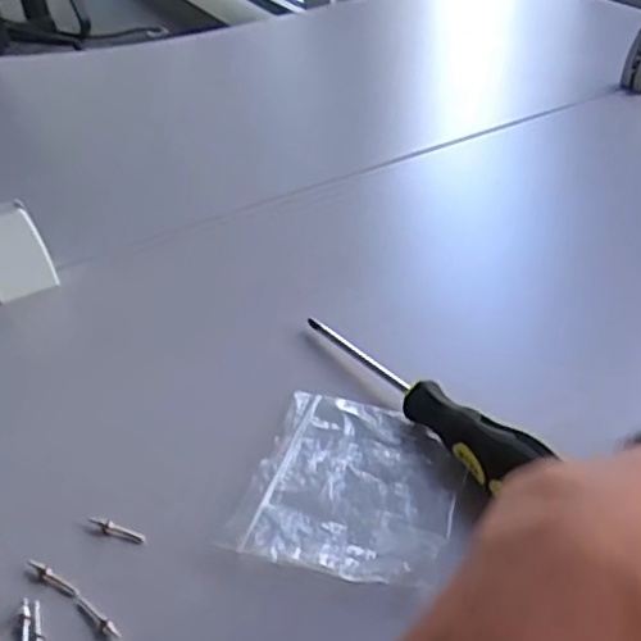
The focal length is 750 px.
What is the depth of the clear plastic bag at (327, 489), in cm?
37.2
